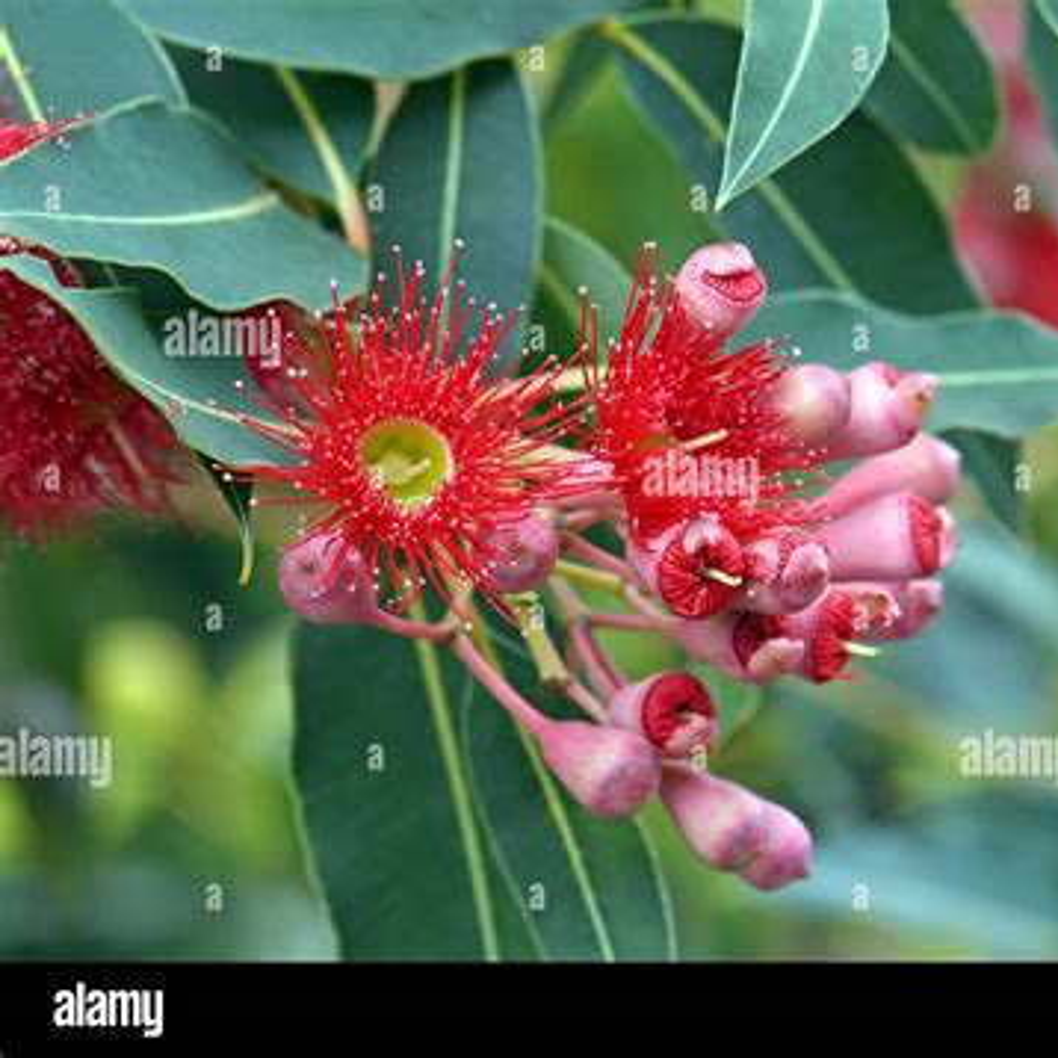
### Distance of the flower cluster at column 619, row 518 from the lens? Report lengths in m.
About 0.44 metres.

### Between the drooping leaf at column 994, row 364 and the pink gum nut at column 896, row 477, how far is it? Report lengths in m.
My estimate is 0.05 metres.

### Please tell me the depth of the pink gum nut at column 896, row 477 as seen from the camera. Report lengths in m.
It's 0.46 metres away.

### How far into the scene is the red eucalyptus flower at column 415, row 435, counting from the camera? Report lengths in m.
I'd say 0.44 metres.

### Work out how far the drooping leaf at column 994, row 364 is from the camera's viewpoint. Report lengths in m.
It's about 0.50 metres away.

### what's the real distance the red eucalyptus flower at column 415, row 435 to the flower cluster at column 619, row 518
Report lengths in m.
About 0.03 metres.

